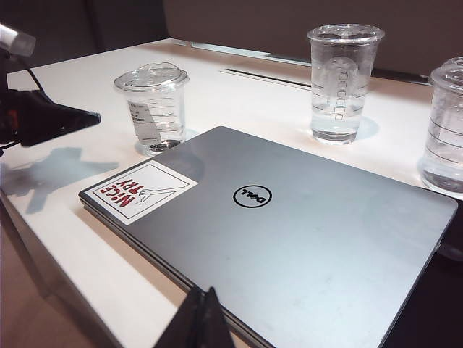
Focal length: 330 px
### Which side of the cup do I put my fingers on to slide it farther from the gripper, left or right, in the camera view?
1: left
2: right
1

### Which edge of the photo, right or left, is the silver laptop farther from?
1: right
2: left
2

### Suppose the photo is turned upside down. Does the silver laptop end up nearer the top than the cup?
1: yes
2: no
1

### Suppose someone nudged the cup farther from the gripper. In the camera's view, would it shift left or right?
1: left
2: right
2

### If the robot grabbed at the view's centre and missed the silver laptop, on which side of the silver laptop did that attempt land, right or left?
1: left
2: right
1

